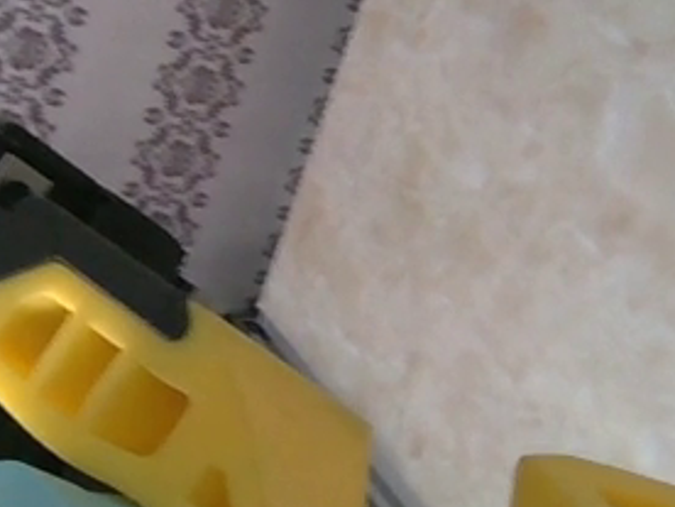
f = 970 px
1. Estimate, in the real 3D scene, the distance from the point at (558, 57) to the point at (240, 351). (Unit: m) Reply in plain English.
Looks like 0.423 m.
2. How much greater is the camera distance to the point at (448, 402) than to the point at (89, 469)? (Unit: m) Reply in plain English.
My estimate is 0.436 m.
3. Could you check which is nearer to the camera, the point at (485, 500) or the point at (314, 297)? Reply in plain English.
The point at (485, 500) is nearer.
